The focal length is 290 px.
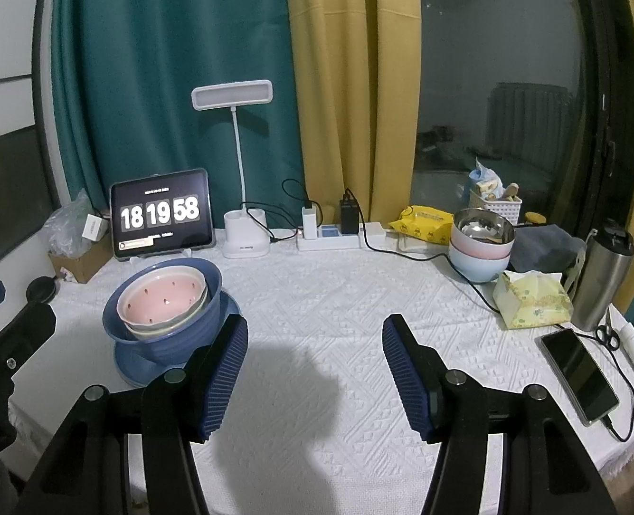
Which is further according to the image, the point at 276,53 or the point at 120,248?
the point at 120,248

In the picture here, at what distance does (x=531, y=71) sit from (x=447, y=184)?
634 millimetres

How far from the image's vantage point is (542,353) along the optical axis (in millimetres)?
311

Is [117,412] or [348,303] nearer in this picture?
[117,412]

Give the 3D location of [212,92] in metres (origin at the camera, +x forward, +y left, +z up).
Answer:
(0.458, 0.196, 0.304)

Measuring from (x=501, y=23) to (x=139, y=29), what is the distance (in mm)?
1112

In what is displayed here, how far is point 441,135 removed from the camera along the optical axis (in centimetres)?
77.5

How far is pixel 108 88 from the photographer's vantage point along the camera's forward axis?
47.5 centimetres

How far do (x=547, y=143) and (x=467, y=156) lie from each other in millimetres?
536

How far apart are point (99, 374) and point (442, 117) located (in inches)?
39.78

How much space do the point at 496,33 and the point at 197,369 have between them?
1.160 meters

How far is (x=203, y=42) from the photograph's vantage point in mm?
453

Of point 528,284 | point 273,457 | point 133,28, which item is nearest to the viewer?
point 273,457

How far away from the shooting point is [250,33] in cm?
47.3

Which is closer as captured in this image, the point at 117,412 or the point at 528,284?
the point at 117,412

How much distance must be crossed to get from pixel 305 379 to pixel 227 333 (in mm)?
269

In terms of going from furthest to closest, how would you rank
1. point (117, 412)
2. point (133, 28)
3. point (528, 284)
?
point (133, 28), point (528, 284), point (117, 412)

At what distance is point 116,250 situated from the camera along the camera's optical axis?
55.9 centimetres

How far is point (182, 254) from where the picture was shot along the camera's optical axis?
0.610m

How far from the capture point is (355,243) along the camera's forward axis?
61.4cm

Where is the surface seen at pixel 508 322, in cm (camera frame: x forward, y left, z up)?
(35.8, -28.1, -9.9)

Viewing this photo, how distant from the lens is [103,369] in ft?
1.054

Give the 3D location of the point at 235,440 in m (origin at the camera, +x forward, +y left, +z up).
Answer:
(0.263, 0.086, -0.198)
